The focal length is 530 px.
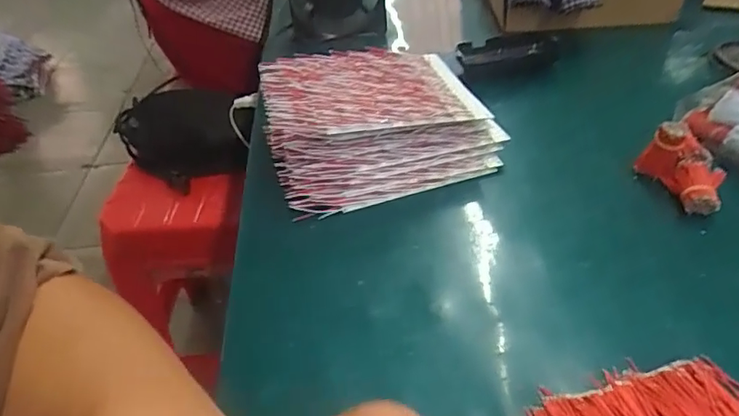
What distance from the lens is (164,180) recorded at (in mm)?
873

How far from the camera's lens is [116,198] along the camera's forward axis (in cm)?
81.0

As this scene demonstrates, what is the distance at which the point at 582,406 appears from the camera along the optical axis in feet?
0.956

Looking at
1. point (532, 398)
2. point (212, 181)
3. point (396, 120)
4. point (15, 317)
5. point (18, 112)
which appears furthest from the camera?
point (18, 112)

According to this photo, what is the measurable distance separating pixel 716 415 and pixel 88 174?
6.000 feet

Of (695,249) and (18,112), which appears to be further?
(18,112)

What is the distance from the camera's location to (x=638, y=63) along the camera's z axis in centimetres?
56.9

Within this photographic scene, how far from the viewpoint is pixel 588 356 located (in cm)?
32.9

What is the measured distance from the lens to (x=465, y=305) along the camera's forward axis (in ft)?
1.166

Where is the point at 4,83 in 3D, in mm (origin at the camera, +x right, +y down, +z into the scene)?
(-1355, -463, 1983)

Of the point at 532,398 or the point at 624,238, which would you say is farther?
the point at 624,238

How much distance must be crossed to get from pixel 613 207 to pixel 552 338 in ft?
0.496

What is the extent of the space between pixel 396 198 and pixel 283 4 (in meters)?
0.450

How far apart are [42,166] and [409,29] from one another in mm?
1352

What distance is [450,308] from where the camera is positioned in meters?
0.356

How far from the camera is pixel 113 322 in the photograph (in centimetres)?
25.6

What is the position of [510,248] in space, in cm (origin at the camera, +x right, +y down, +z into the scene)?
(10.5, 3.0, 39.4)

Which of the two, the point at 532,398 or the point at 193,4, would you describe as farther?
the point at 193,4

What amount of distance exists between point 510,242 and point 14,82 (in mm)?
2211

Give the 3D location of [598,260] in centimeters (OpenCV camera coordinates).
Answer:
(16.7, 3.8, 38.9)

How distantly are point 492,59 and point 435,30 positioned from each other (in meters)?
0.533

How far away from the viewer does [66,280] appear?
277 millimetres

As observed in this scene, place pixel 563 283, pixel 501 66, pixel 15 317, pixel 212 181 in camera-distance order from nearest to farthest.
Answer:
pixel 15 317, pixel 563 283, pixel 501 66, pixel 212 181
